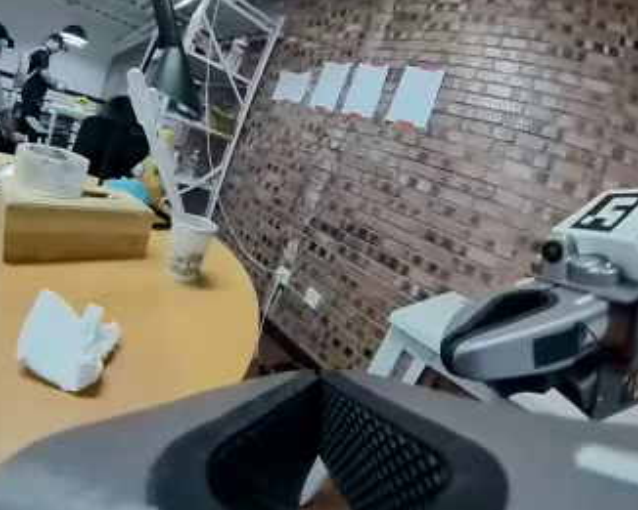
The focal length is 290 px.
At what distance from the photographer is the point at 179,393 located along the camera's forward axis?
0.26 m

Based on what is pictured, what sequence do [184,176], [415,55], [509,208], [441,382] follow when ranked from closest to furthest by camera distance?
[509,208], [441,382], [415,55], [184,176]

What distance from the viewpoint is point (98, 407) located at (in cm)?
19.8

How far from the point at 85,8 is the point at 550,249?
6601mm

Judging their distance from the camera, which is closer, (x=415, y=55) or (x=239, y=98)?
(x=415, y=55)

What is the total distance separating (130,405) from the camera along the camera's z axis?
8.54 inches

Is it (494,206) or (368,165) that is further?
(368,165)

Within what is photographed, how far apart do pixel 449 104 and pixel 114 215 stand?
4.293ft

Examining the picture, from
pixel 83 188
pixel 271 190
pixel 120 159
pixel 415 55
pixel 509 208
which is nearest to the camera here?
pixel 83 188

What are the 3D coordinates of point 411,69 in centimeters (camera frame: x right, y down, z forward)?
(46.2, -89.4, 124.2)

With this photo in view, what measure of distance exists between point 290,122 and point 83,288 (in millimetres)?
1672

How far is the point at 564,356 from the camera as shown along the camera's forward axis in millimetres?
147

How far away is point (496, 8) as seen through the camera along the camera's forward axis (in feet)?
3.17

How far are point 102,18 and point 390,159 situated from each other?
5754 mm

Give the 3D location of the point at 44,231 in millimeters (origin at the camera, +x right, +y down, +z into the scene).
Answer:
(-361, -22, 302)

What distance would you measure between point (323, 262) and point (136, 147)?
3.960ft

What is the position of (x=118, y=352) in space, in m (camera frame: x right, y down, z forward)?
(-0.202, 0.104, 0.263)

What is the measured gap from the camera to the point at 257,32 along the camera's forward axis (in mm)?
1831

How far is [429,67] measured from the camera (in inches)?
46.74

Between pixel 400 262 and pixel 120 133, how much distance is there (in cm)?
150.0

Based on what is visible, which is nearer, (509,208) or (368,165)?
(509,208)

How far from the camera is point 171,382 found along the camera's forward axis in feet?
0.87

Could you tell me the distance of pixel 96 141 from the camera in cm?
117.2
